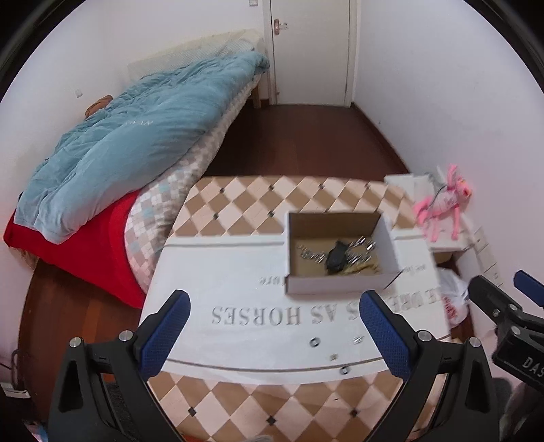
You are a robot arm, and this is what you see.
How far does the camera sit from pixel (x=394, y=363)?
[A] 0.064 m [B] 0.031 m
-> A
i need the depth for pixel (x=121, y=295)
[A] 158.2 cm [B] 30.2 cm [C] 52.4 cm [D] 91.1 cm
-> C
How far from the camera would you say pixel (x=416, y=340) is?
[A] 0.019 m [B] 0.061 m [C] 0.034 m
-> B
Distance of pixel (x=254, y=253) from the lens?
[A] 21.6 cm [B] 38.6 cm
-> B
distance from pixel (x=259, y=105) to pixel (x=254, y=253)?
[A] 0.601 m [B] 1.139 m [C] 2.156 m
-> C
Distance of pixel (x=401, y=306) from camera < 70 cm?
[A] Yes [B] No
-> A
